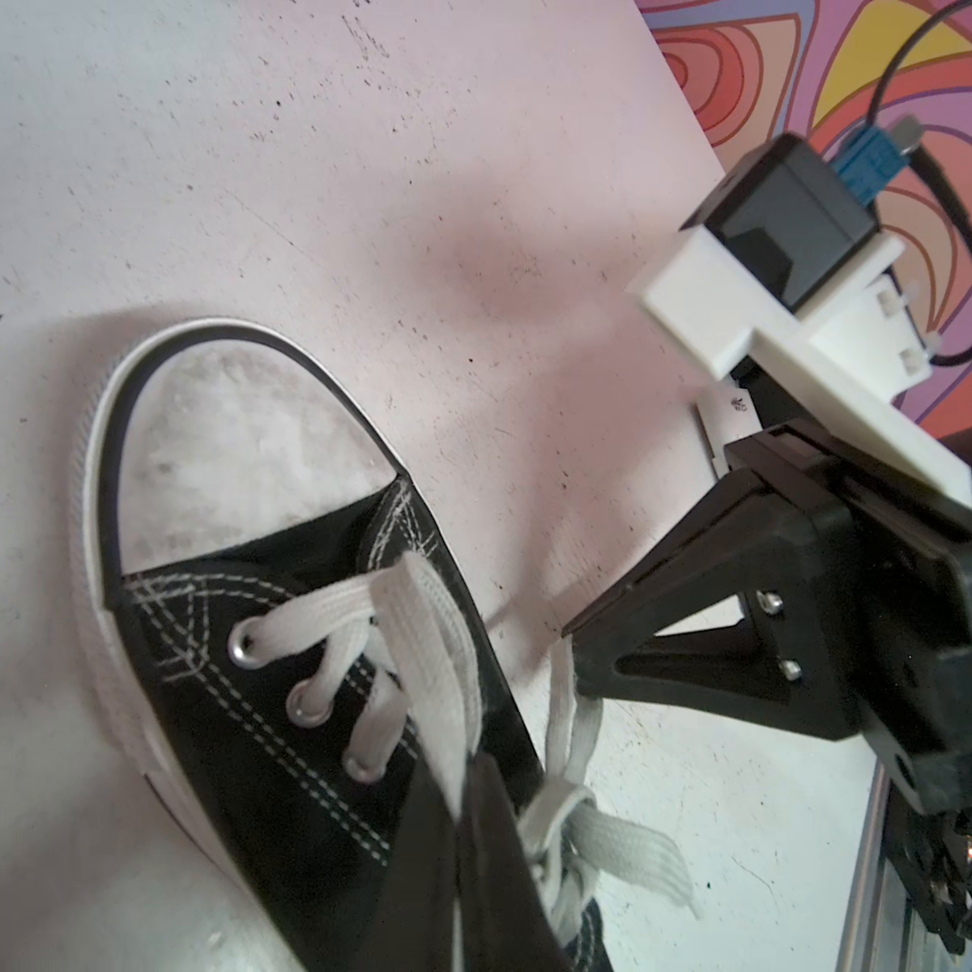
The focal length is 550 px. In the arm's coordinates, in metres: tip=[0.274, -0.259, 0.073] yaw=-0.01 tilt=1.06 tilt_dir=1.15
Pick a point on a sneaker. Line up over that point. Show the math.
Sneaker: at (303, 690)
Spot straight below the gripper: (380, 784)
Offset right in the picture ≈ -0.020 m
Offset up in the picture ≈ 0.016 m
Picture right, in the arm's axes = (cos(yaw), sin(yaw)) = (cos(-0.01), sin(-0.01)) = (1.000, -0.010)
Picture up, in the arm's axes = (-sin(yaw), cos(yaw)) = (0.010, 1.000)
Move = offset right * picture right + offset up * picture up = -0.020 * (1.000, -0.010) + 0.016 * (0.010, 1.000) = (-0.020, 0.016) m
New position = tip + move = (0.274, -0.259) + (-0.020, 0.016) = (0.254, -0.243) m
Length of the move = sqrt((-0.020)^2 + 0.016^2) = 0.026 m
Already lined up (within 0.02 m)? 0.026 >= 0.02, so no
